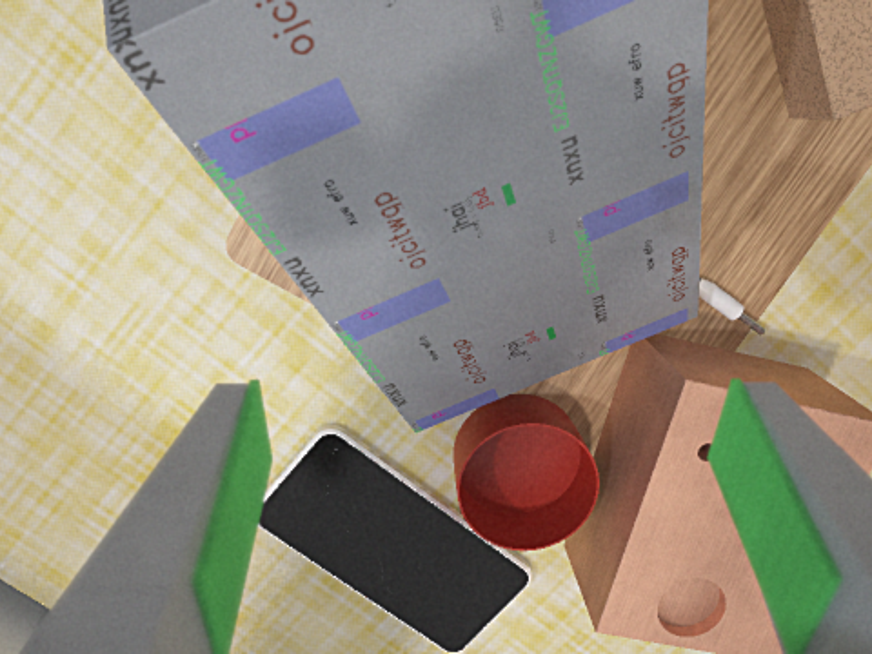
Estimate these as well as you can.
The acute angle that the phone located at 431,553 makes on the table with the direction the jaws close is 40°.
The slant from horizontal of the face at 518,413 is 89°.
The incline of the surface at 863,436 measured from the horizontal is 0°.
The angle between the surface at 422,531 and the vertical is 90°.
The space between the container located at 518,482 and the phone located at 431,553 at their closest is 12 mm.
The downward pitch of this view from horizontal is 73°.
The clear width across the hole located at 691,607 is 32 mm.
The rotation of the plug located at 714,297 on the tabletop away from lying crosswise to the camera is 35°.
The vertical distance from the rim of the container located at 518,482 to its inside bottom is 32 mm.
